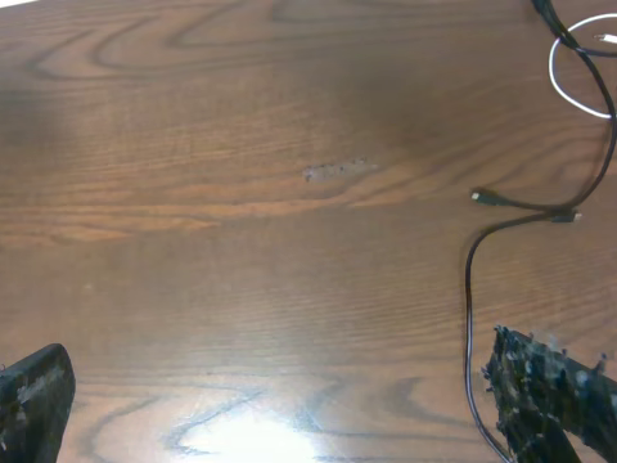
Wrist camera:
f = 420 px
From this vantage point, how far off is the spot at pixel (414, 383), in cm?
The camera is 42.7 cm from the spot at pixel (414, 383).
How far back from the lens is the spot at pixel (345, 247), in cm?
About 45.6 cm from the camera.
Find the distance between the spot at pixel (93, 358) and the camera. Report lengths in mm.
Close to 442 mm.
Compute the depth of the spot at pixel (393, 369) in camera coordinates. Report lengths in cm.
Somewhere near 43.0 cm.
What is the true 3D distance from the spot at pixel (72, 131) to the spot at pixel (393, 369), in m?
About 0.469 m, straight-line.
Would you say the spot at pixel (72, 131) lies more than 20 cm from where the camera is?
yep
